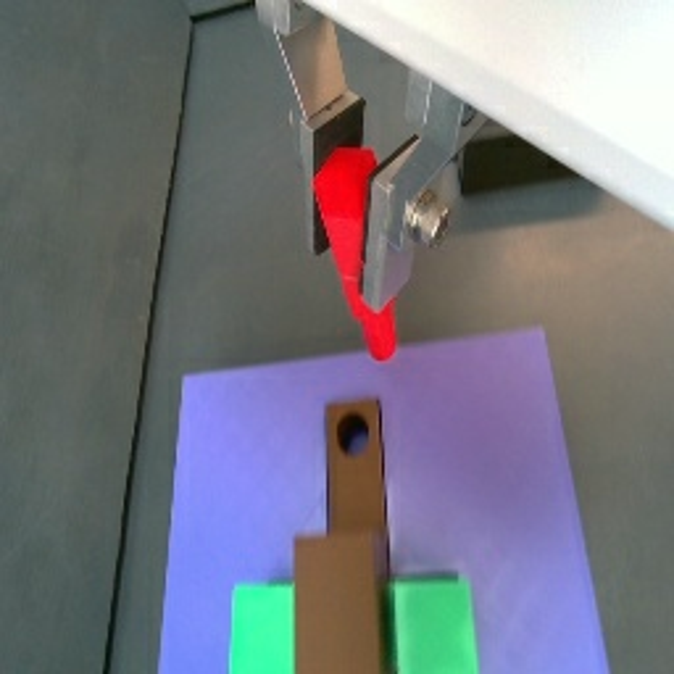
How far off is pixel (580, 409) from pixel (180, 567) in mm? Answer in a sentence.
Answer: The distance of pixel (180, 567) from pixel (580, 409) is about 267 mm.
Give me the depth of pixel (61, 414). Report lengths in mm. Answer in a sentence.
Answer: The distance between the lens and pixel (61, 414) is 301 mm.
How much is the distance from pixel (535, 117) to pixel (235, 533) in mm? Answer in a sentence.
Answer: As the crow flies, pixel (535, 117) to pixel (235, 533) is 227 mm.
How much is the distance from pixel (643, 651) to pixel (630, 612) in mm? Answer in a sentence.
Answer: The straight-line distance between pixel (643, 651) and pixel (630, 612) is 15 mm.
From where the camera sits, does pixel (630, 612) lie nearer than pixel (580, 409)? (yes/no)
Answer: yes
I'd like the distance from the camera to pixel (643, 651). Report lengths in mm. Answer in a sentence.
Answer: Relative to the camera, pixel (643, 651) sits at a depth of 230 mm.
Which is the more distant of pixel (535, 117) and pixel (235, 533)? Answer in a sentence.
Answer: Of the two, pixel (535, 117) and pixel (235, 533), the farther is pixel (235, 533).
